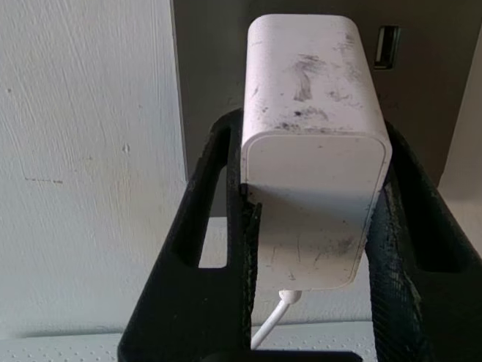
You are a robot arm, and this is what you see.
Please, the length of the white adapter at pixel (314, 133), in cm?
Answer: approximately 6.8cm
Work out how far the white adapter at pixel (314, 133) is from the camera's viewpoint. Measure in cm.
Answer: approximately 9.0cm
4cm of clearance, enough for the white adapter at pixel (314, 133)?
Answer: yep
